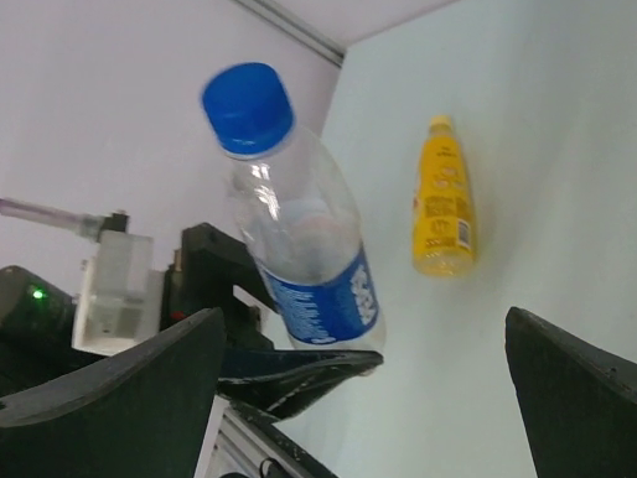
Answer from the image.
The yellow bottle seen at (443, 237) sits 15.3 in from the gripper's fingertips.
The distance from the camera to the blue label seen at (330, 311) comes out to 10.2 in.
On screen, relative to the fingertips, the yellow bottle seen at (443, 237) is higher.
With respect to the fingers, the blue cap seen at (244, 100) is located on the left.
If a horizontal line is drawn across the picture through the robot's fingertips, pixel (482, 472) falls below it.
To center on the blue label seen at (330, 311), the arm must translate left.
